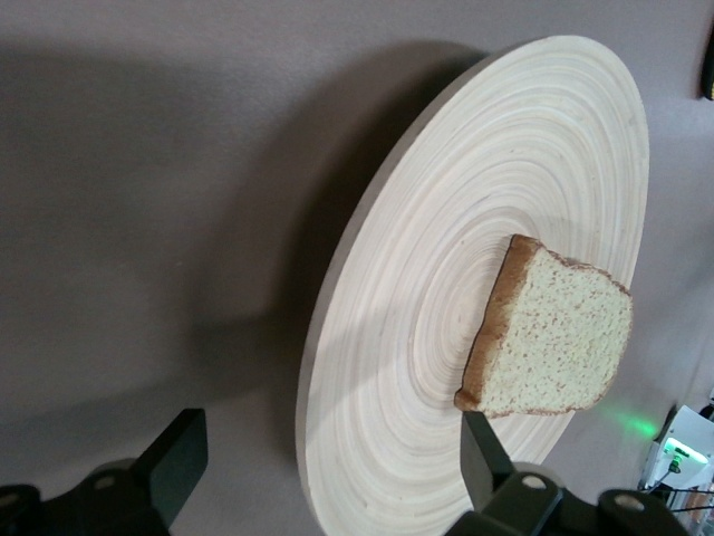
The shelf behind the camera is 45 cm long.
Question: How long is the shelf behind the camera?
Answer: 45 cm

Question: Say the depth of the plate near (x=447, y=336). Measure in centimeters.
Answer: 26.0 centimetres

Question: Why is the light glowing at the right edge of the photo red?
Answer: It isn't red; it's green.

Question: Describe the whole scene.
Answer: A slice of bread rests on a large, pale round plate with a ringed pattern, set on a plain grey surface. Two black gripper fingers reach in from the bottom, and a dark shadow falls to the left of the plate. At the right edge there is a white device with a green light and some wires.

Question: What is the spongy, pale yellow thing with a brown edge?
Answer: It is a slice of bread.

Question: Quick one: depth of the bread near (x=552, y=341)? Measure in centimeters.
Answer: 29.3 centimetres

